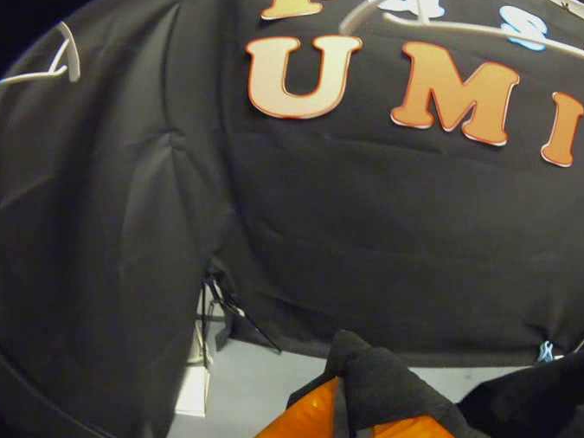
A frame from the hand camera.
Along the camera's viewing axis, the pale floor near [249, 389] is 0.89m out.
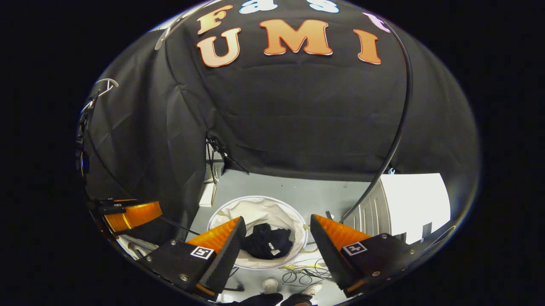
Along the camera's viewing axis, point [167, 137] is 0.79m out.
